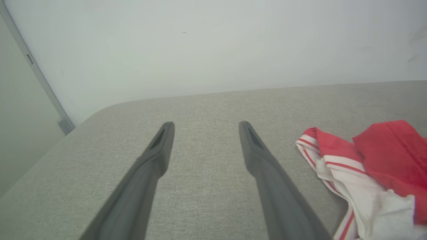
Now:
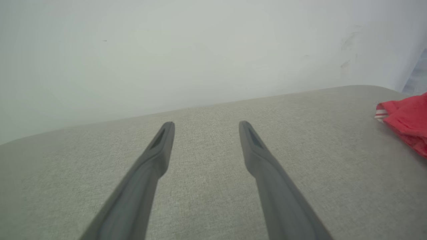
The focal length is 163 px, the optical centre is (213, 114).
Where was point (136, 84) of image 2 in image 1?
[203, 68]
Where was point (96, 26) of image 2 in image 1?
[179, 20]
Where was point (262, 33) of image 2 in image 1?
[321, 24]
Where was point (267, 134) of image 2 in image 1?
[319, 110]
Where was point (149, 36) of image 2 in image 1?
[218, 28]
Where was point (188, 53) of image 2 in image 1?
[249, 42]
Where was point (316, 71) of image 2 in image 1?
[377, 63]
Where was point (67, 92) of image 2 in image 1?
[152, 72]
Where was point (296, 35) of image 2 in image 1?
[357, 25]
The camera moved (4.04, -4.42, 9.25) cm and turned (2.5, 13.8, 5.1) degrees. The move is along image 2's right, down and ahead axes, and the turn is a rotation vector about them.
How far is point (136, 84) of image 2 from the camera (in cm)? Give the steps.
Same point in image 1: (203, 68)
Lens distortion: small
Corrected for the turn = (203, 68) rotated by (-2.5, -13.8, -5.1) degrees = (159, 76)
Parallax in x = 159 − 136 = 23 px
Pixels from centre = 159 − 213 = -54 px
Depth = (focal length × move right − pixels from centre × move ahead) / parallax = (163 × 4.04 − (-54) × 9.25) / 23 = (658.52 − (-499.5)) / 23 = 1158.02 / 23 = 50.3 cm
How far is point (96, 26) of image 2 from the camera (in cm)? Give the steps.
Same point in image 1: (179, 20)
Lens distortion: too large to triangulate
Estimated depth ≈ 40.7 cm
